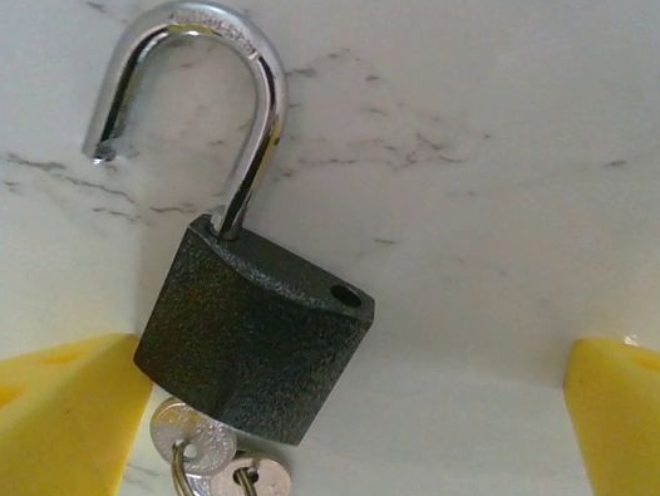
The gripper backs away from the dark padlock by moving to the right.
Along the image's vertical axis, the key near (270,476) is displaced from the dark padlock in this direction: down.
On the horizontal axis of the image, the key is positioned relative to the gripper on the left.
